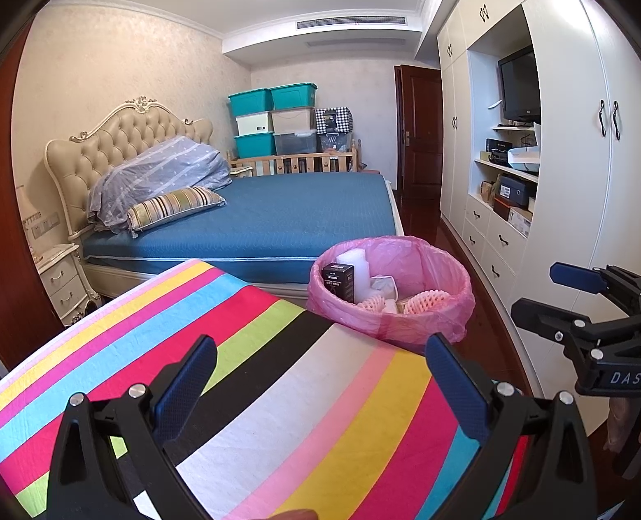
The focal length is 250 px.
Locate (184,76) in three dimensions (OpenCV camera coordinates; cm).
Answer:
(-156.1, -212.5, 204.1)

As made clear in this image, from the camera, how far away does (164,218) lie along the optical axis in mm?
1117

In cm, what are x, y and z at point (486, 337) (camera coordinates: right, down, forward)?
(89.4, 41.0, 110.9)

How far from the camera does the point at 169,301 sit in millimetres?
346

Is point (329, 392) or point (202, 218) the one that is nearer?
point (329, 392)

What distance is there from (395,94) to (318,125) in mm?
1478

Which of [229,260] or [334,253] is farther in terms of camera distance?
[229,260]

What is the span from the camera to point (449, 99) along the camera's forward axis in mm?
1964

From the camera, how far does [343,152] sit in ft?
9.79

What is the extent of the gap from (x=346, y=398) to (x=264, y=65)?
15.550 feet

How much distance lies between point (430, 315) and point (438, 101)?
3.92m

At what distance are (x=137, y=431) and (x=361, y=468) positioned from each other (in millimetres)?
169

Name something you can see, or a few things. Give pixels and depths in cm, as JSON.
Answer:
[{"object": "striped tablecloth", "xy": [240, 366], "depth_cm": 24.1}]

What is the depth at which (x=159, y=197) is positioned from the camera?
1164 mm

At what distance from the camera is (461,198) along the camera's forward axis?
198.2cm

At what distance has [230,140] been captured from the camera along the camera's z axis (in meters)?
3.16

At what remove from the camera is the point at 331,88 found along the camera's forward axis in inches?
131.44
